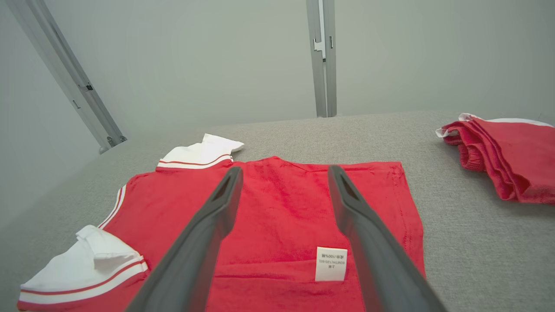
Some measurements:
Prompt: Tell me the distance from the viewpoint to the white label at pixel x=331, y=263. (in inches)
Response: 7.3 in.

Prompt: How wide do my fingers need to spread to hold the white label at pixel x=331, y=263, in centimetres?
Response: 2.6 cm.

